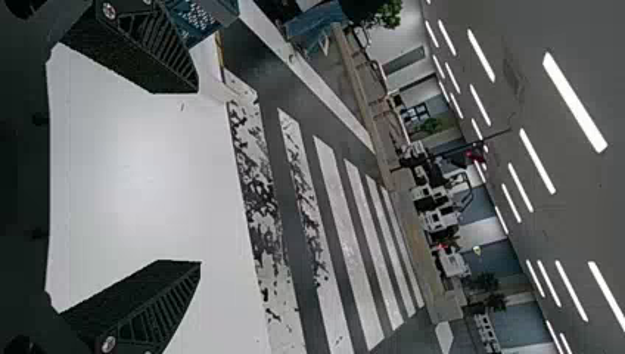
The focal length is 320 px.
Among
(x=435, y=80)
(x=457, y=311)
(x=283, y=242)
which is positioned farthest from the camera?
(x=435, y=80)

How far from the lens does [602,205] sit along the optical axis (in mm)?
3815

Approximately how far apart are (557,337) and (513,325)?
1.866m

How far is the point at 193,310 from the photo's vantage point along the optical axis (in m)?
0.469

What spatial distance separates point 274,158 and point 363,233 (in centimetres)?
189.3

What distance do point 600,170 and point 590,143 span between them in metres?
0.321

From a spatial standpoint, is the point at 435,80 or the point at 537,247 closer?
the point at 537,247

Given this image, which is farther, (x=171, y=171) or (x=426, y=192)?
(x=426, y=192)

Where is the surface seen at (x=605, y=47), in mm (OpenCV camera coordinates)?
(2419, -1075, 2678)

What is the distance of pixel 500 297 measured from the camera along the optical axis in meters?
12.287

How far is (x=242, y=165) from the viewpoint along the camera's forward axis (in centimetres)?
212.3

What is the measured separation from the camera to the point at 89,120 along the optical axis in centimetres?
43.5

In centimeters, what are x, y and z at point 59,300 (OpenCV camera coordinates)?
(-26.8, 13.0, 33.0)

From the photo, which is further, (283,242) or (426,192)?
(426,192)

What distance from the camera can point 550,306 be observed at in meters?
9.506

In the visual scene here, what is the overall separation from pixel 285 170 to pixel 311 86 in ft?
6.573

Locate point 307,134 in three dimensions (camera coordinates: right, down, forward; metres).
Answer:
(-0.110, -0.440, 3.475)

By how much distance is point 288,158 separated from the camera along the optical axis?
280.7 centimetres

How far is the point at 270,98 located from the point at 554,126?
389.1 centimetres

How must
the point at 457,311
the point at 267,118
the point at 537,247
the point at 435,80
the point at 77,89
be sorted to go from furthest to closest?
the point at 435,80 > the point at 537,247 > the point at 457,311 > the point at 267,118 > the point at 77,89

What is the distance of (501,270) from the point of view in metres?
12.485

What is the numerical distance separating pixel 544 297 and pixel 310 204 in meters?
10.499

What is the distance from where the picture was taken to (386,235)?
5046mm
